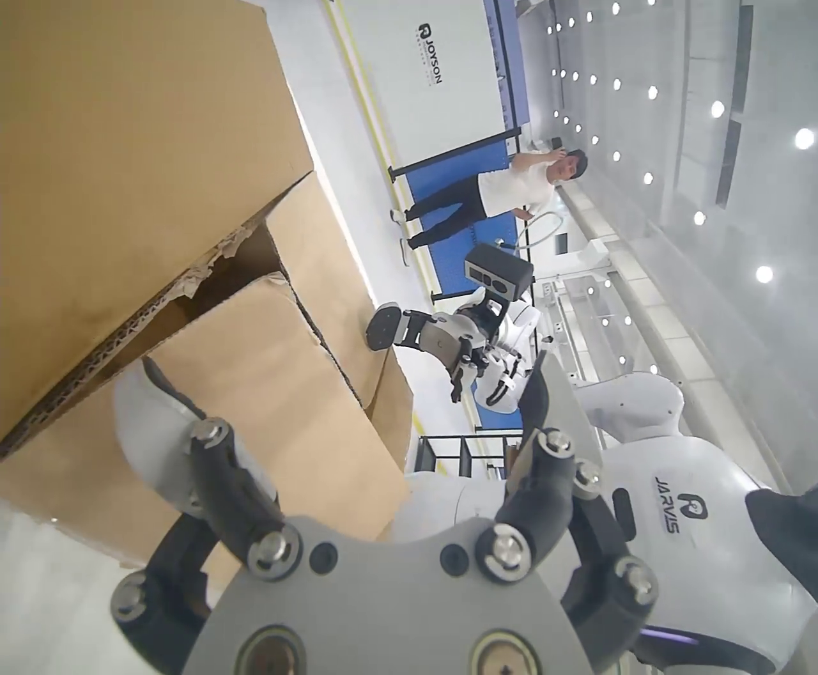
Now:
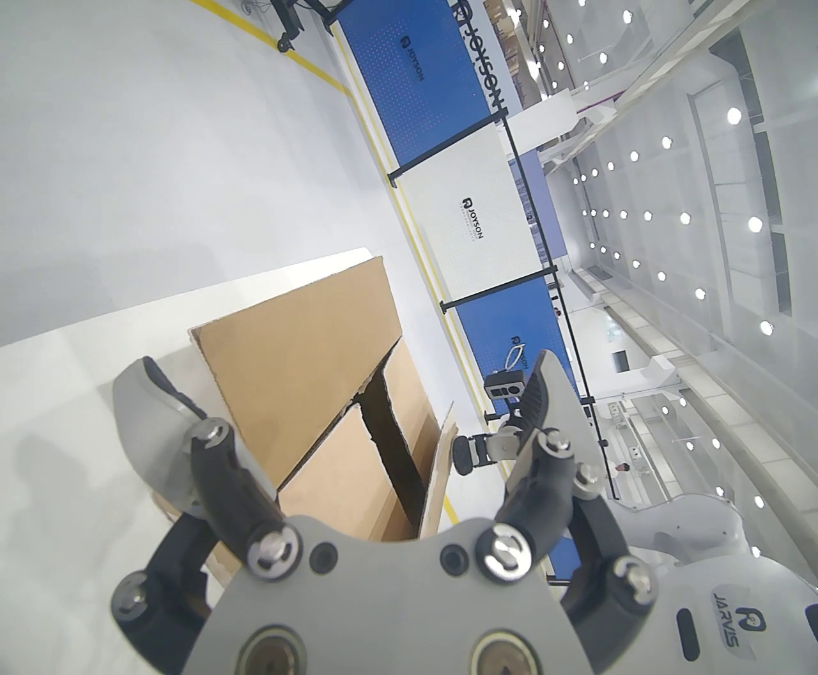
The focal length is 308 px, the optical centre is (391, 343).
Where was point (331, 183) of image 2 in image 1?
out of view
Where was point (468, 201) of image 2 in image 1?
[425, 28]
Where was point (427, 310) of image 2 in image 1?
[374, 178]
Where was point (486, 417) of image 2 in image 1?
[432, 297]
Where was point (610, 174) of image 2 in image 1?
[587, 27]
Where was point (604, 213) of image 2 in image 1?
[574, 76]
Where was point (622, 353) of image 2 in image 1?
[564, 235]
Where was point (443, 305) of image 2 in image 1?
[392, 172]
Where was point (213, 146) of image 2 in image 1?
out of view
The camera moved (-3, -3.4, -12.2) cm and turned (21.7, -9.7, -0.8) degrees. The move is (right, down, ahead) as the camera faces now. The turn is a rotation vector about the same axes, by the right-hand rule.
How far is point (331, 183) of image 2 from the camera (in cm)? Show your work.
Same point in image 1: out of view, so can't triangulate
Depth by eye: about 201.0 cm
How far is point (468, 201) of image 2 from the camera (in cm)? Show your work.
Same point in image 1: (425, 28)
Lens distortion: too large to triangulate
Depth by eye: about 276.6 cm
